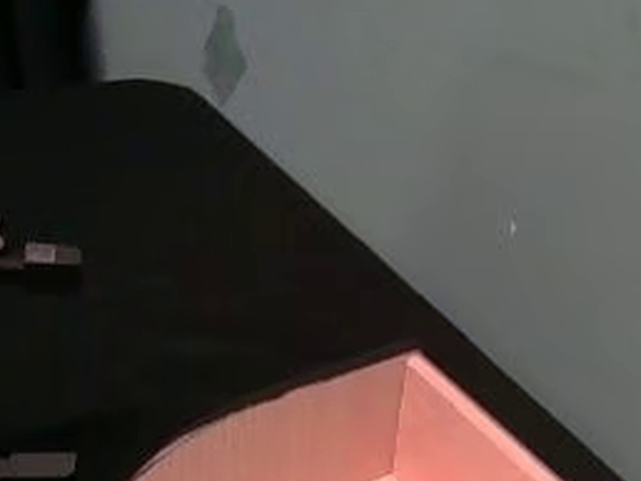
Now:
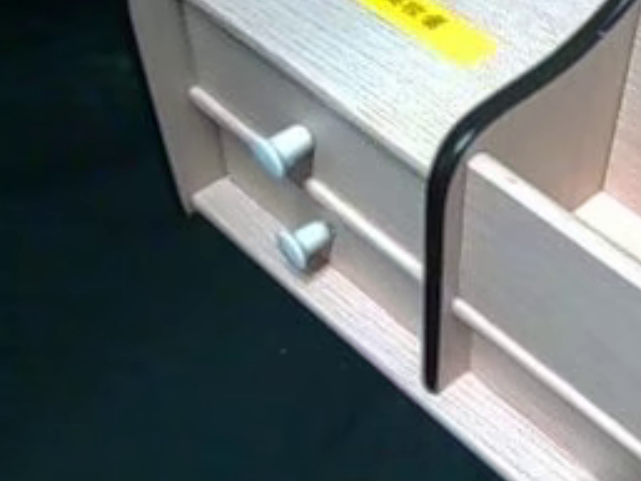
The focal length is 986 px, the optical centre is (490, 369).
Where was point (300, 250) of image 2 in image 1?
out of view
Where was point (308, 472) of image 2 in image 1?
out of view
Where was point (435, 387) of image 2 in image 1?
out of view
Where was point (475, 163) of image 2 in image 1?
out of view
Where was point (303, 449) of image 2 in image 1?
out of view
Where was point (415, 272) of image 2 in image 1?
out of view
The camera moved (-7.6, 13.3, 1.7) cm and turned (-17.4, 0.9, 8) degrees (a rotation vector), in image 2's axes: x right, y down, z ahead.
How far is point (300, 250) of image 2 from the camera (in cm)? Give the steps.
In image 1: out of view, so can't triangulate
Depth ≈ 27.8 cm
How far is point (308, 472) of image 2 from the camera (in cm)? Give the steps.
In image 1: out of view, so can't triangulate
Depth ≈ 26.4 cm
